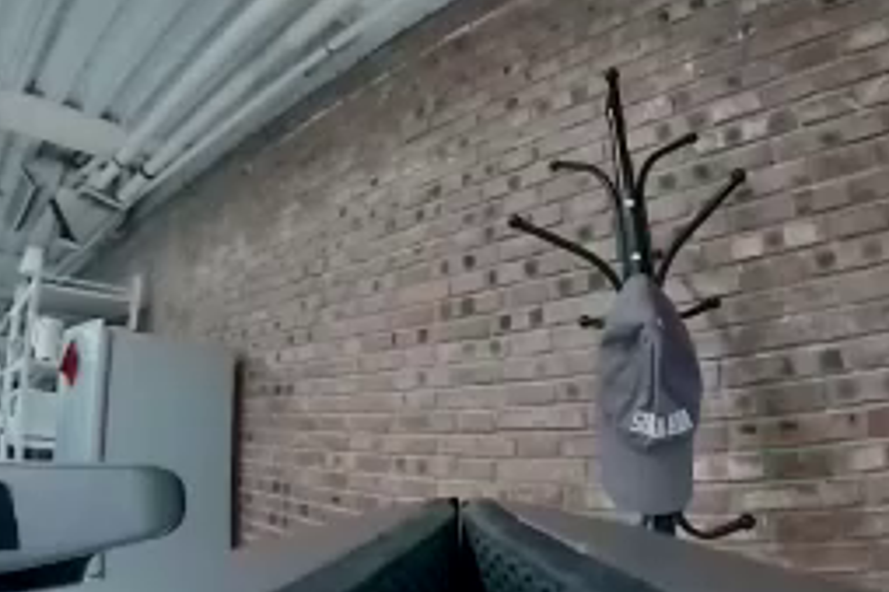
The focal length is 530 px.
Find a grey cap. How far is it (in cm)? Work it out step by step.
Position in the image: (645, 366)
Endpoints: (600, 395), (698, 395)
Size in the image = 698 - 600 = 98 px
Real size ≈ 12.0 cm
Depth = focal length × real size / size in the image = 530 × 12.0 / 98 = 64.9 cm
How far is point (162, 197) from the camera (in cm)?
307.8
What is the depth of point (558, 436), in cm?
110.2
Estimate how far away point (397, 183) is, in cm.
164.5
